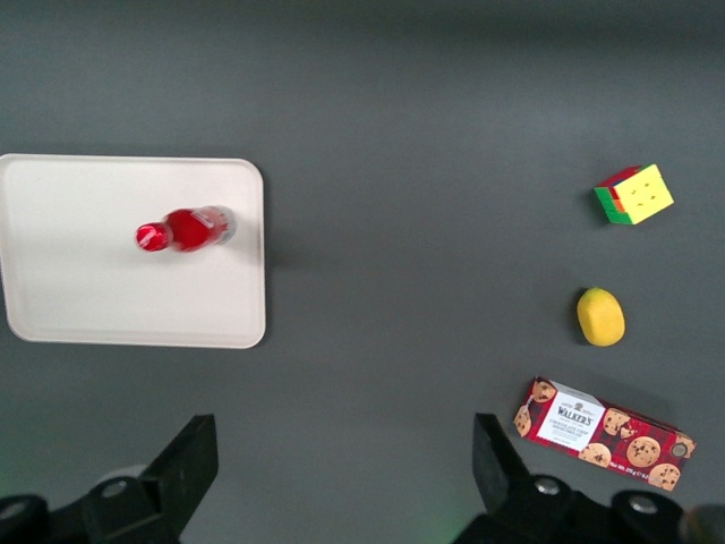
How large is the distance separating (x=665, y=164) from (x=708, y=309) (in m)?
0.223

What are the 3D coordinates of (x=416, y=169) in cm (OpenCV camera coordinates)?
(6.7, -14.1, 59.8)

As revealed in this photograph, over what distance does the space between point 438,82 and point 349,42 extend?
0.422 feet

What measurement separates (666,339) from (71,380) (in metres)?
0.892

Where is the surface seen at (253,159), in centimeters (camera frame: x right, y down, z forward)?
(-15.7, -15.6, 59.7)

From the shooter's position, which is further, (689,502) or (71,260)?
(689,502)

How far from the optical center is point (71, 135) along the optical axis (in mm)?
593

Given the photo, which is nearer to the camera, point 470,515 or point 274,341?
point 274,341

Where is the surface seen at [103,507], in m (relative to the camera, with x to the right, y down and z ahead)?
(-0.055, 0.049, 0.090)

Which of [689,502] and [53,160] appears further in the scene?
[689,502]

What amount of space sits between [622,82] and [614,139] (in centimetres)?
7.5

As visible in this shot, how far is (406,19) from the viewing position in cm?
56.4

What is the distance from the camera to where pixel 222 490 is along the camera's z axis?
0.686 meters

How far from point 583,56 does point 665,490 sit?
2.163ft

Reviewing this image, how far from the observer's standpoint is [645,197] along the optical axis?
21.47 inches

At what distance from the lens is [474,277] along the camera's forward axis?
62.3 cm

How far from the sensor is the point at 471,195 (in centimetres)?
60.3

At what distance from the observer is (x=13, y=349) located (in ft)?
2.126

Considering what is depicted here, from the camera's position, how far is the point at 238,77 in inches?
22.77

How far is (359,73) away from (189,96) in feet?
0.756

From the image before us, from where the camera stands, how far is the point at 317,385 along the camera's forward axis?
2.145 feet
